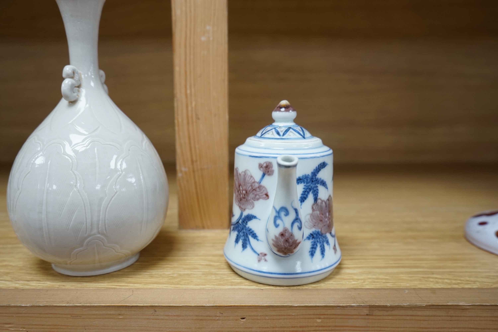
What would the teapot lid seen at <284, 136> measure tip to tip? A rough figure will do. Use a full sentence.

The physical length of the teapot lid seen at <284, 136> comes to roughly 0.07 m.

